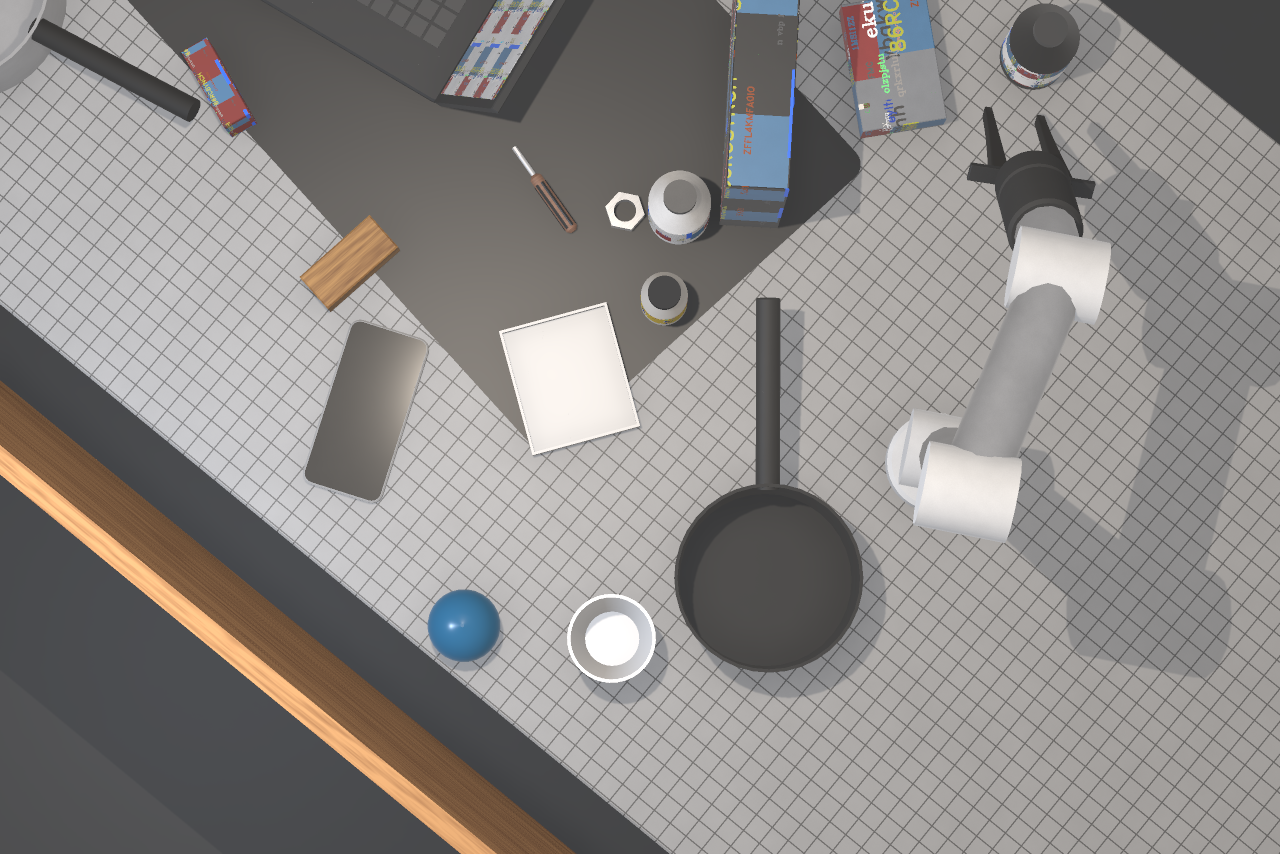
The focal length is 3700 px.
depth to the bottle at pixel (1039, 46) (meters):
3.3
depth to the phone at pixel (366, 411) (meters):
3.4
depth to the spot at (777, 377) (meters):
3.3
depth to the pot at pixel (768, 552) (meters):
3.4
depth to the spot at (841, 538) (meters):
3.4
